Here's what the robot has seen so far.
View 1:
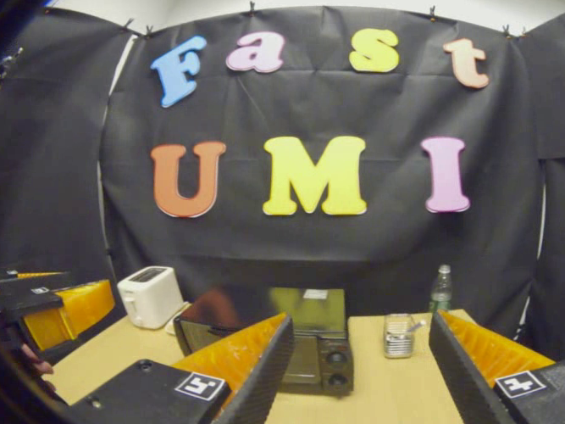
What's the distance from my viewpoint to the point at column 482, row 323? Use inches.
About 33.6 inches from the camera.
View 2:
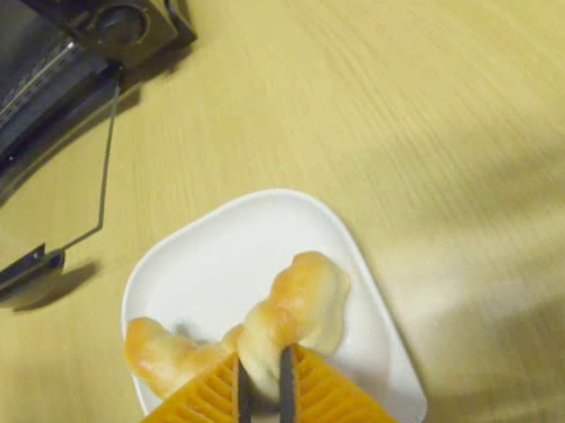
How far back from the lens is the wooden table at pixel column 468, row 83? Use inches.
It's 6.8 inches away.
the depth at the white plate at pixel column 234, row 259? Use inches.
7.6 inches or so.
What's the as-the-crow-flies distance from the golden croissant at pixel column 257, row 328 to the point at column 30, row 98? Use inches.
Around 12.6 inches.
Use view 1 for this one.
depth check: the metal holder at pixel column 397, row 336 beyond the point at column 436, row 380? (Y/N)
Y
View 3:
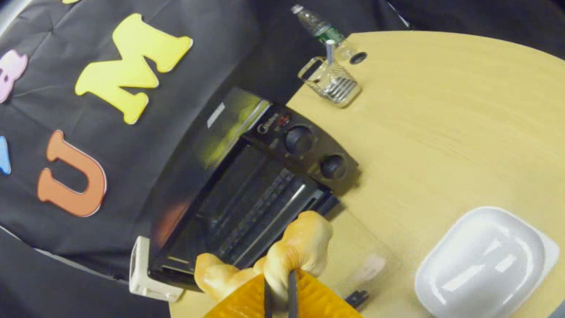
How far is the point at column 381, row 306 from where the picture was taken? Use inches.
Close to 8.6 inches.
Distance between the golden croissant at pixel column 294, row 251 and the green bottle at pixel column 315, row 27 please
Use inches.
It's about 25.1 inches.
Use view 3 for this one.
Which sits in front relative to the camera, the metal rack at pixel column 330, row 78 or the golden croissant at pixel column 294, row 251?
I'd say the golden croissant.
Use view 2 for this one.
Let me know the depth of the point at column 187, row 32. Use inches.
11.4 inches.
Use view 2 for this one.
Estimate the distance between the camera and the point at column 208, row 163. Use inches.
It's 9.1 inches away.
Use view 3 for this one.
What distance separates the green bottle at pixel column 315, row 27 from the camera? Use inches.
Somewhere near 21.5 inches.
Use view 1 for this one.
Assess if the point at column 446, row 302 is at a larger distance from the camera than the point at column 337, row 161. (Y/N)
N
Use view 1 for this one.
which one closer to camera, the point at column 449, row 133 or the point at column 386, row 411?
It looks like the point at column 386, row 411 is nearer.
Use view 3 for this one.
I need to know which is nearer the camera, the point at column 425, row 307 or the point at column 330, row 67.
The point at column 425, row 307 is closest.
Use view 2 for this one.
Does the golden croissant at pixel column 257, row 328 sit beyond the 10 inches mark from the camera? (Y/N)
N
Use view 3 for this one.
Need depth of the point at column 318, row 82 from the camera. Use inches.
19.8 inches.
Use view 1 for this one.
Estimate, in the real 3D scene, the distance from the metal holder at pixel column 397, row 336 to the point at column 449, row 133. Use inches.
That's roughly 33.0 inches.
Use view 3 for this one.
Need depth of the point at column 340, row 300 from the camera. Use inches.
It's about 3.5 inches away.
